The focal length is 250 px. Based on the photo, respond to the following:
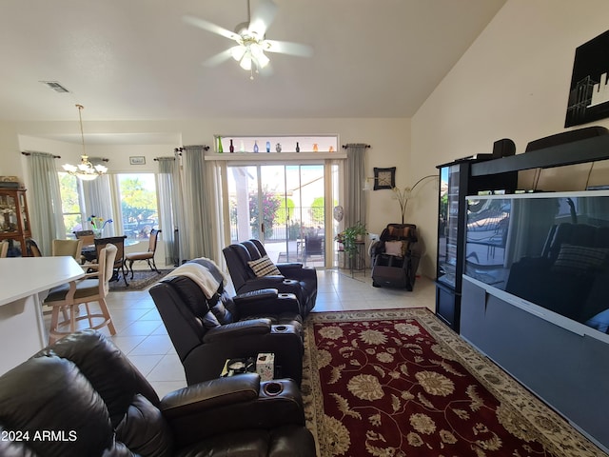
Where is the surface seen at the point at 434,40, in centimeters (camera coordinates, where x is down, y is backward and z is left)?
(-247, -325, -171)

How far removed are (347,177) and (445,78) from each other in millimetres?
2165

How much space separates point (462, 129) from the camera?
11.7ft

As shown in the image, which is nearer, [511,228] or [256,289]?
[511,228]

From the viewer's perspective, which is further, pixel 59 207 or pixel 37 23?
pixel 59 207

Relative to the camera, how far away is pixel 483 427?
5.21 feet

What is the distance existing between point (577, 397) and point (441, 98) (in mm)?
4052

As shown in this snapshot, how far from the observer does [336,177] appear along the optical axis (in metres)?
5.04

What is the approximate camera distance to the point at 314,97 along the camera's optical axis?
426cm

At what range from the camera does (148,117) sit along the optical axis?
463 cm

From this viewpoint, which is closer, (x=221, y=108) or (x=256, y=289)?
(x=256, y=289)

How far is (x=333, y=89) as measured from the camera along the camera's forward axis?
408 cm

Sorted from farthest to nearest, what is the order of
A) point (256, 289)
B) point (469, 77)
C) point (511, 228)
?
point (469, 77) → point (256, 289) → point (511, 228)

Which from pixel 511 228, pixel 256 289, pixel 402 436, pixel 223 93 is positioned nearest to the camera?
pixel 402 436

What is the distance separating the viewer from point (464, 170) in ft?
8.19

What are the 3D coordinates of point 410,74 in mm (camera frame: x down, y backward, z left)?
(-2386, -3838, -1648)

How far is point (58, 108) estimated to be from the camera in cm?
427

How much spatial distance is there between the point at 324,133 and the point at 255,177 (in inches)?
64.5

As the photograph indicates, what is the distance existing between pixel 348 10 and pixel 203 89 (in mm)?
2444

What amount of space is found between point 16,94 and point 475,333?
7088 mm

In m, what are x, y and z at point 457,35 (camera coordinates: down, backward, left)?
(-2.48, -3.18, -1.97)

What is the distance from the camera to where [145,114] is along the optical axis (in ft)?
14.9

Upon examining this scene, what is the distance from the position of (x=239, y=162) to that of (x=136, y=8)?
252 centimetres
